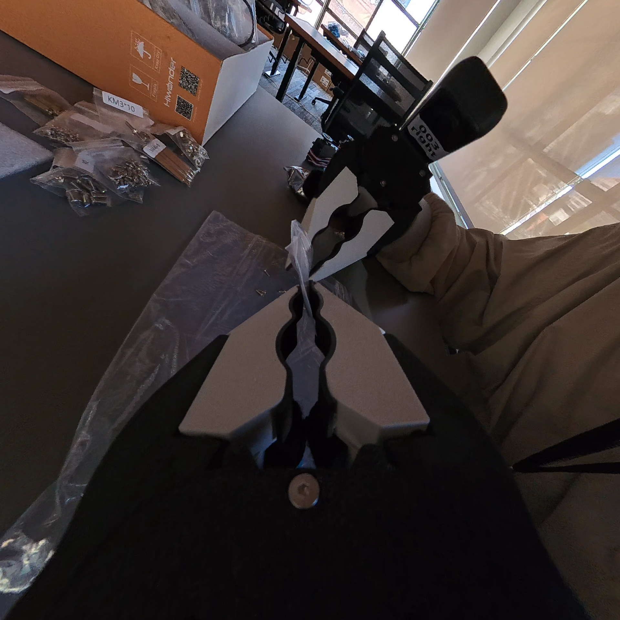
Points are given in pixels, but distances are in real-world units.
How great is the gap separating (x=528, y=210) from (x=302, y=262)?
9.111 ft

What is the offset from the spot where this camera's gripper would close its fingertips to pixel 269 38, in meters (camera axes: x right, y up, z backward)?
(-0.071, 0.461, -0.303)

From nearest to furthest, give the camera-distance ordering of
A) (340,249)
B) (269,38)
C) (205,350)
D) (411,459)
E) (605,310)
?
(411,459) → (205,350) → (340,249) → (605,310) → (269,38)

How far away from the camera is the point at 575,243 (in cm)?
30.6

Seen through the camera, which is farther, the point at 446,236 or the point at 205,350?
the point at 446,236

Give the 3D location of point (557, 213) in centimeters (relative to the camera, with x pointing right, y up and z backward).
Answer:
(178.1, 69.1, -187.2)

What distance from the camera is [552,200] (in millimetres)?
1950

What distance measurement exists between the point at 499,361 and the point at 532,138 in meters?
3.23

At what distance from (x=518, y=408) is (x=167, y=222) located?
1.410 ft

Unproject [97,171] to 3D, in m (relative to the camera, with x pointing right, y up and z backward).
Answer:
(-0.162, 0.105, -0.197)

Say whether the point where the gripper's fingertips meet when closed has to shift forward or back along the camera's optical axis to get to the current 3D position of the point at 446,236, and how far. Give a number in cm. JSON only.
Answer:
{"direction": "forward", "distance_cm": 19.1}

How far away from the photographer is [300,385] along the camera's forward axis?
0.671 feet

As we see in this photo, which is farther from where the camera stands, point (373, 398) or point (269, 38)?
point (269, 38)

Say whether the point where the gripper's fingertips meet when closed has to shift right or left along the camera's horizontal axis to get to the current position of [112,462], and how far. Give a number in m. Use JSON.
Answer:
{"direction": "left", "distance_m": 0.044}

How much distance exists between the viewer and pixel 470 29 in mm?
4226

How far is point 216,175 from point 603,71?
3496 millimetres

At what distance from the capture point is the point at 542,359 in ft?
0.99

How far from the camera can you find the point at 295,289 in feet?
0.40

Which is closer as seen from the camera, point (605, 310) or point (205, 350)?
point (205, 350)

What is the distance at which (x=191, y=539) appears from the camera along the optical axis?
43 millimetres

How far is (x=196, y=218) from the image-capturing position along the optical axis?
240 mm

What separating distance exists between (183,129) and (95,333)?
0.24 m

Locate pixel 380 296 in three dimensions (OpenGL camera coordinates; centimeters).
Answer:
(9.4, 1.8, -34.7)

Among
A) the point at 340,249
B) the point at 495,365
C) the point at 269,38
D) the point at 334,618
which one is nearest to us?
the point at 334,618

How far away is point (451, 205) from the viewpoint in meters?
3.17

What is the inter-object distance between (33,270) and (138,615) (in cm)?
18.6

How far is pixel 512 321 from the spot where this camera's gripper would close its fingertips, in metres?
0.32
